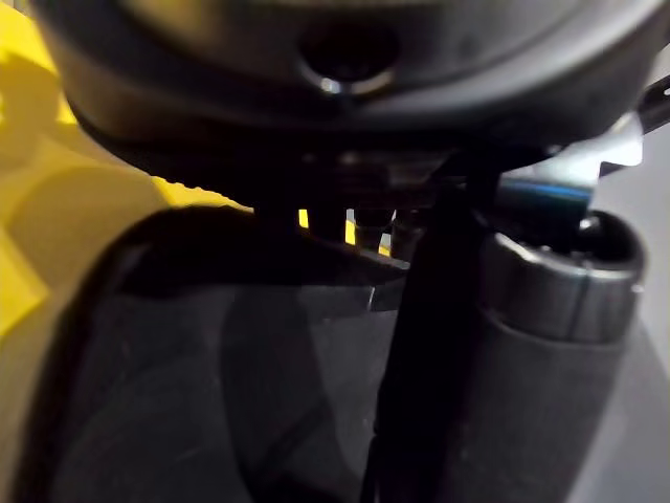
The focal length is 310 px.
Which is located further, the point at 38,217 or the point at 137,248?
the point at 137,248

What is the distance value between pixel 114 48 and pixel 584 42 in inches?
2.24

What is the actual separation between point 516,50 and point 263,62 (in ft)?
0.100

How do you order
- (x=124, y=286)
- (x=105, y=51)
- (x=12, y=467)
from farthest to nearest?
(x=124, y=286), (x=12, y=467), (x=105, y=51)

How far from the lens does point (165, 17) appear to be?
0.119 feet

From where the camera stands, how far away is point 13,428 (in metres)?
0.066

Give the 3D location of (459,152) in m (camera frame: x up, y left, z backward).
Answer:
(0.018, -0.017, -0.049)

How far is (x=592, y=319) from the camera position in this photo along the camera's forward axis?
0.046 metres

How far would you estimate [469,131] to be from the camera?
0.144ft

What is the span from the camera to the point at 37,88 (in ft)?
0.257

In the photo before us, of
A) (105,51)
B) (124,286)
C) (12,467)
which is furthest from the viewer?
(124,286)

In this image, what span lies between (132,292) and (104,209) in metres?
0.025

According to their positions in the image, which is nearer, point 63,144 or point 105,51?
point 105,51

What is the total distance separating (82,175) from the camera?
84mm

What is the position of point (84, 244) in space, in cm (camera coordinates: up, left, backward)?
(0.6, 6.9, -8.1)

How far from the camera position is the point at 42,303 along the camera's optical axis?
0.071 metres

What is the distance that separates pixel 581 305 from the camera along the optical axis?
45mm

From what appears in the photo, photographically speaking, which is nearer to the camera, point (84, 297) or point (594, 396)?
point (594, 396)

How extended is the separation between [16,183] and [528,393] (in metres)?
0.112

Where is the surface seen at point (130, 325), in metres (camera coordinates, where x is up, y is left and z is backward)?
(-0.016, 0.062, -0.088)

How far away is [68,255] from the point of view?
7.7 cm

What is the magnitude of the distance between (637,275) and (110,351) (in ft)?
0.448

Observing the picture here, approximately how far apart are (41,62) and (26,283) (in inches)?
2.41
